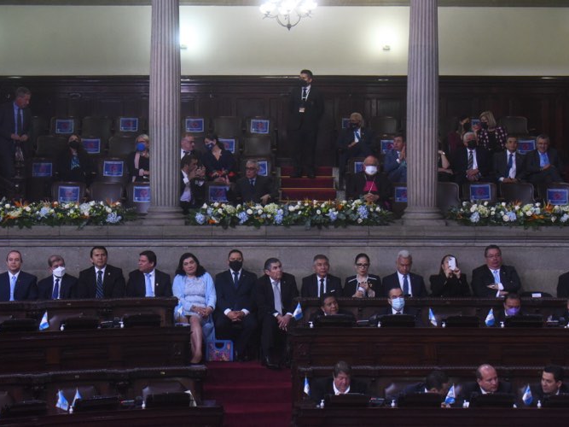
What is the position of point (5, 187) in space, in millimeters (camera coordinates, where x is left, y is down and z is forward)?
(4639, -433, 18388)

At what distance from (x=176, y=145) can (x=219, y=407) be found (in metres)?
6.65

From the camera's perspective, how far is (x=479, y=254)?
15599 mm

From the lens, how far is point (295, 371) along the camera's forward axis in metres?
11.8

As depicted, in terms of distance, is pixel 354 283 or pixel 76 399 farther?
pixel 354 283

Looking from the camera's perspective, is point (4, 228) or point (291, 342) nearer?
point (291, 342)

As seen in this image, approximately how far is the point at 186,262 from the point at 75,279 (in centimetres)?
146

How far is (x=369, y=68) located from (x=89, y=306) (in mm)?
10701

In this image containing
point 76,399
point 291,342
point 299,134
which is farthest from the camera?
point 299,134

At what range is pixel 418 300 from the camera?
13.3 meters

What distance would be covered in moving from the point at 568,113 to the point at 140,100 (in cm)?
853

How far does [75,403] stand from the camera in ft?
30.9

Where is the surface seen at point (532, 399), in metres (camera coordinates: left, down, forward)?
(-2.38, 1.78, 10.66)

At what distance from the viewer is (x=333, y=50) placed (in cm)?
2204

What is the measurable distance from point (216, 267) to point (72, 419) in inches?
248

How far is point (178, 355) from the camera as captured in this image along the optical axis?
12.4 meters

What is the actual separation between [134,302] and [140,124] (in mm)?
8482

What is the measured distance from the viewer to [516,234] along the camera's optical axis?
15626mm

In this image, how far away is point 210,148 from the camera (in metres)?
18.0

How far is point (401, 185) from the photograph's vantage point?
17.1m

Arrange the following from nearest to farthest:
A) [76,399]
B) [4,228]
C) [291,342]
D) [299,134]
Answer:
[76,399], [291,342], [4,228], [299,134]

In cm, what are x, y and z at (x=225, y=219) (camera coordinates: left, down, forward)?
(82, 8, 1539)

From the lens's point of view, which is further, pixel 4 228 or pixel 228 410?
pixel 4 228
